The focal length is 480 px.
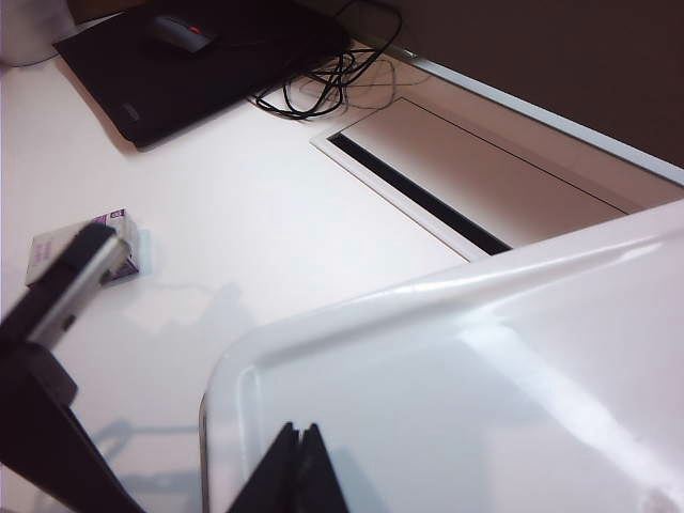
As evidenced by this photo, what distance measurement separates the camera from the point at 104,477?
15.5 cm

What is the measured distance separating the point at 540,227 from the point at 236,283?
0.22 meters

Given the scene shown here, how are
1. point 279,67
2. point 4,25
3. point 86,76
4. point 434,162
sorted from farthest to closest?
point 4,25 > point 86,76 > point 279,67 > point 434,162

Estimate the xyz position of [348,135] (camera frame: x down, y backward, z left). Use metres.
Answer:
(-0.111, -0.451, -0.001)

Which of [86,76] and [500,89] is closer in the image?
[500,89]

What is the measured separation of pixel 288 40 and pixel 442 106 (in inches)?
8.10

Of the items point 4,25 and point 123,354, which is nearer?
point 123,354

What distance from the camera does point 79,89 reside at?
0.61 meters

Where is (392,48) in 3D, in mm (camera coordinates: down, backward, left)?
(-221, -523, -48)

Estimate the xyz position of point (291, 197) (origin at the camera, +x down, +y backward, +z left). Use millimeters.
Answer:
(-49, -407, 48)

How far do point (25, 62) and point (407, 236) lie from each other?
0.67 metres

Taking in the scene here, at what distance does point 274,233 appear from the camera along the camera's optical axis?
38.2cm

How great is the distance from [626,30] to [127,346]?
382 millimetres

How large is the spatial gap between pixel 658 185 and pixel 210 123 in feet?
1.33

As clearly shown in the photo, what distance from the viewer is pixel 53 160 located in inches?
19.92

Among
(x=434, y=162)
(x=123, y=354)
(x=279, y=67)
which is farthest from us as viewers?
(x=279, y=67)

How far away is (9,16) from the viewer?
25.71 inches

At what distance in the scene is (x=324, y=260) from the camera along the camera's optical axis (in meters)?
0.36

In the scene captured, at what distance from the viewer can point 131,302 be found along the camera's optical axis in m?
0.36

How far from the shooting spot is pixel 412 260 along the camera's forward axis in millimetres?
345

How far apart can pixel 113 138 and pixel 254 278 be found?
27.8cm

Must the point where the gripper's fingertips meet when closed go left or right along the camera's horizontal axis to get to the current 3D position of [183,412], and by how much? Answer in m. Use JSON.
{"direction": "left", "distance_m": 0.090}

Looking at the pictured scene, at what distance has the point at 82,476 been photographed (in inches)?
5.97

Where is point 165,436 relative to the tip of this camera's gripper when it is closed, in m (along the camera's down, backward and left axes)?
(0.069, -0.189, 0.098)

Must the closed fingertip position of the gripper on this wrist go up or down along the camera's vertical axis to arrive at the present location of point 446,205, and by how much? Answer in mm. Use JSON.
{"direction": "up", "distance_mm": 75}

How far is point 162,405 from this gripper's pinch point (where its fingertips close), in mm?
234

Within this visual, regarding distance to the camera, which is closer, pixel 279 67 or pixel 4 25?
pixel 279 67
